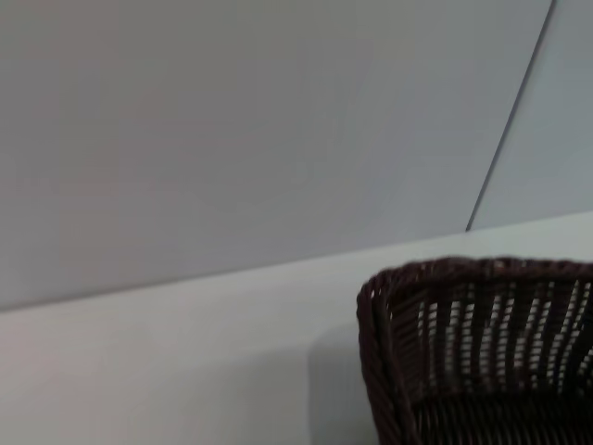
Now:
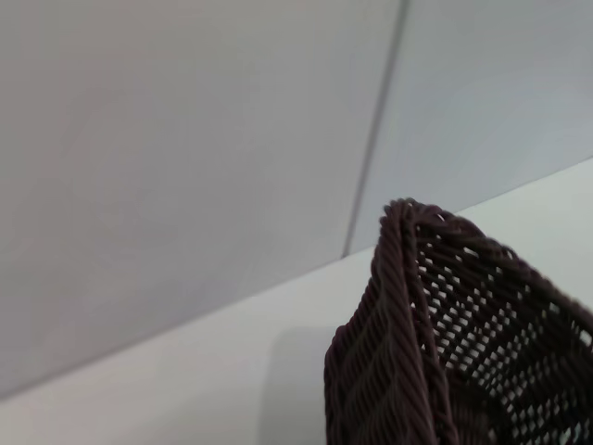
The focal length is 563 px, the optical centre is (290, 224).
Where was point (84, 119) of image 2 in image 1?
[254, 31]
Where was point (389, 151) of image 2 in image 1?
[533, 121]
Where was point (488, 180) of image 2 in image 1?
out of view
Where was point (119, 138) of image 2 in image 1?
[280, 57]
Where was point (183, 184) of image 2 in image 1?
[326, 115]
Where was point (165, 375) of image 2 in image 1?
[277, 302]
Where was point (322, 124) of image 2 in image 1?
[470, 77]
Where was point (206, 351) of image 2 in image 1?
[317, 290]
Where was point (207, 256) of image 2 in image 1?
[333, 196]
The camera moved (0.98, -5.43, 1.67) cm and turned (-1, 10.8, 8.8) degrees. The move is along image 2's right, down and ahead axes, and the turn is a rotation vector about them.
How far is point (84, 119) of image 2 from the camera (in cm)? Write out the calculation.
Match in image 1: (254, 31)
Lens distortion: small
Without the rotation = (254, 31) rotated by (1, -10.8, -8.8) degrees = (113, 29)
Parallax in y = 29 - 119 = -90 px
Pixels from centre = 29 - 224 = -195 px
Depth = (focal length * move down - pixels from centre * move ahead) / parallax = (563 * (-5.43) - (-195) * 1.67) / (-90) = (-3057.09 - (-325.65)) / (-90) = -2731.44 / (-90) = 30.3 cm
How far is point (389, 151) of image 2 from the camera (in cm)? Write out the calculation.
Match in image 1: (533, 121)
Lens distortion: small
Without the rotation = (533, 121) rotated by (1, -10.8, -8.8) degrees = (398, 91)
Parallax in y = 91 - 151 = -60 px
Pixels from centre = 91 - 224 = -133 px
Depth = (focal length * move down - pixels from centre * move ahead) / parallax = (563 * (-5.43) - (-133) * 1.67) / (-60) = (-3057.09 - (-222.11)) / (-60) = -2834.98 / (-60) = 47.2 cm
